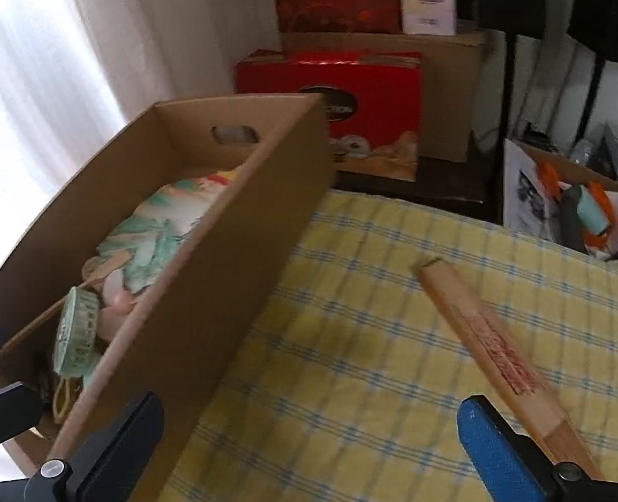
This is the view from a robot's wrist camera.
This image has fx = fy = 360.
<question>depth from camera for point (x=49, y=87)
(in m) Roughly is fine.</question>
<answer>0.32 m.</answer>
<question>What's the range from the camera to point (x=112, y=71), in m? Roughly is fine.</question>
<answer>0.36 m.</answer>
<question>the depth at the checked tablecloth @ (x=349, y=370), in m? Roughly is fine.</question>
<answer>0.26 m.</answer>
<question>Determine whether point (x=100, y=426) is positioned at a distance of less than 0.23 m from the camera. Return a boolean.</question>
<answer>True</answer>
<question>How far into the scene is point (x=542, y=353), counting from the camera, in m? Roughly is fine.</question>
<answer>0.24 m.</answer>
<question>Tell me how far it is between point (x=542, y=353) and the checked tablecloth @ (x=349, y=370). (in m) Roughly is fine.</question>
<answer>0.17 m.</answer>
<question>Of the two, point (x=318, y=70) and point (x=415, y=345), which one is farther back?</question>
<answer>Point (x=318, y=70).</answer>
<question>what is distance of point (x=409, y=295) to the camera
(in m) Roughly is fine.</question>
<answer>0.30 m.</answer>
